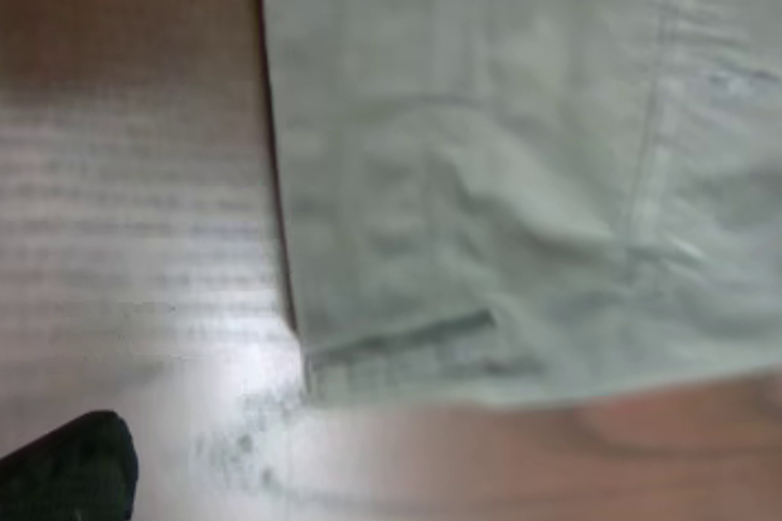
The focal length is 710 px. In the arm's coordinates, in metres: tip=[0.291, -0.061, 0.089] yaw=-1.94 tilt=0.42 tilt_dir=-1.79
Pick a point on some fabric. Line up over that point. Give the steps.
Fabric: pixel (719, 71)
Spot straight below the gripper: (308, 188)
Error right in the picture ≈ 0.129 m
Error up in the picture ≈ 0.020 m
Picture right, in the arm's axes = (cos(yaw), sin(yaw)) = (cos(-1.94), sin(-1.94)) = (-0.361, -0.933)
Picture up, in the arm's axes = (-sin(yaw), cos(yaw)) = (0.933, -0.361)
Move = error right × picture right + error up × picture up = 0.129 × (-0.361, -0.933) + 0.020 × (0.933, -0.361) = (-0.028, -0.128) m
Target = tip + move = (0.291, -0.061) + (-0.028, -0.128) = (0.263, -0.189) m
Length of the move = √((-0.028)² + (-0.128)²) = 0.131 m
Already lined up (within 0.02 m)? 0.131 ≥ 0.02, so no
